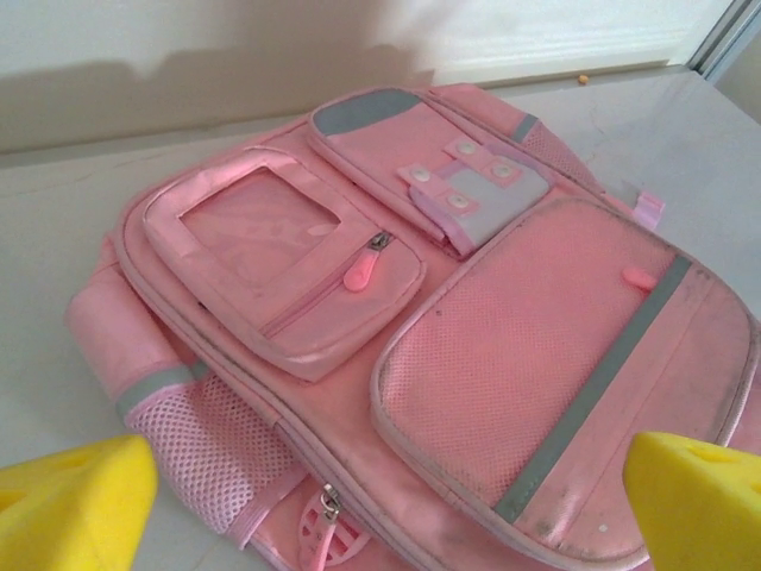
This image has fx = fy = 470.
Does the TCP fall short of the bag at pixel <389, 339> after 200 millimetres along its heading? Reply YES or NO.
NO.
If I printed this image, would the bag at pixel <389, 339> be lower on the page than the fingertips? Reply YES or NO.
NO.
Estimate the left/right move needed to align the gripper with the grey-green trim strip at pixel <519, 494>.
Measured left/right from the fingertips, the grey-green trim strip at pixel <519, 494> sits 0.056 metres to the right.
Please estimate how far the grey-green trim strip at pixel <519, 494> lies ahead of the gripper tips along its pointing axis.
The gripper's remaining advance to be level with the grey-green trim strip at pixel <519, 494> is 0.069 metres.
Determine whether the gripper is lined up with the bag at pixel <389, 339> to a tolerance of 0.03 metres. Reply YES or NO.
NO.
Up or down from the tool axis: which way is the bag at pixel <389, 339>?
In the gripper's frame, pointing straight at the bag at pixel <389, 339> requires the gripper to move down.
